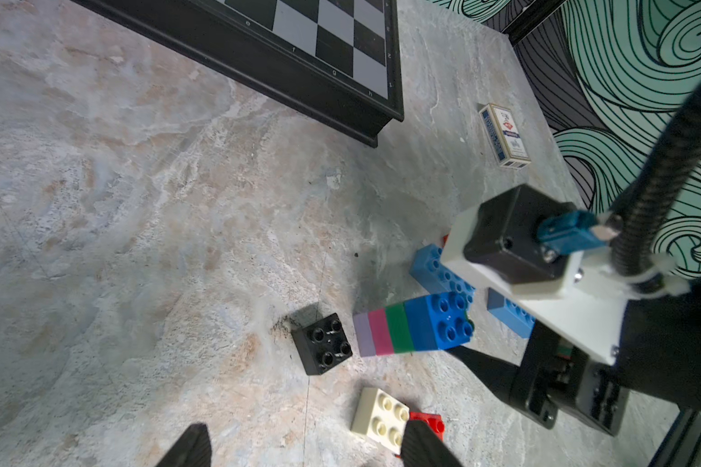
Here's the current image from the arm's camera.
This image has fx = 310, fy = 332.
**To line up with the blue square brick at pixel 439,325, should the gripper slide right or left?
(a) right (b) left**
(a)

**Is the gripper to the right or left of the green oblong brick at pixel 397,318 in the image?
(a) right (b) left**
(b)

